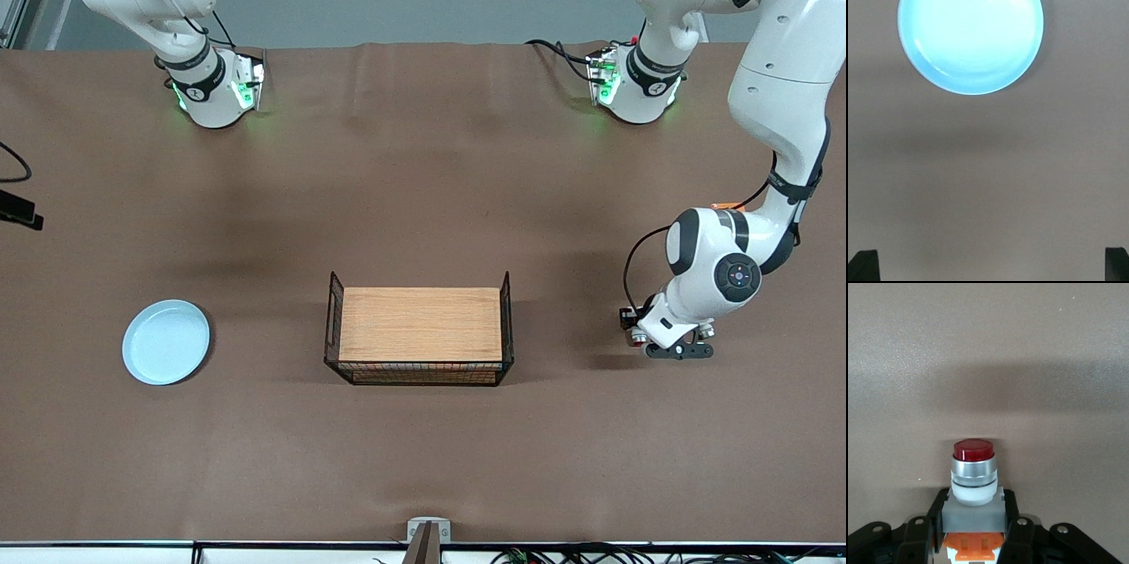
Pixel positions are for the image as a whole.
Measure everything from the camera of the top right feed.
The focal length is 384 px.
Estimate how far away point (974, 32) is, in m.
0.506
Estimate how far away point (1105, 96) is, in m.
0.525
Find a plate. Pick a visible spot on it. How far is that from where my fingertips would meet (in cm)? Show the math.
Where the fingertips would meet: pixel (992, 255), depth ≈ 16.4 cm
Plate: pixel (969, 20), depth ≈ 50.2 cm
Forward = object depth - fingertip depth = 50.2 - 16.4 = 33.8 cm
Right of the fingertips ≈ -5.1 cm
Down from the fingertips ≈ -18.6 cm
Total distance = sqrt(forward^2 + right^2 + down^2) = sqrt(33.8^2 + (-5.1)^2 + (-18.6)^2) = 38.9 cm
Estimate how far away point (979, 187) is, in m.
0.566
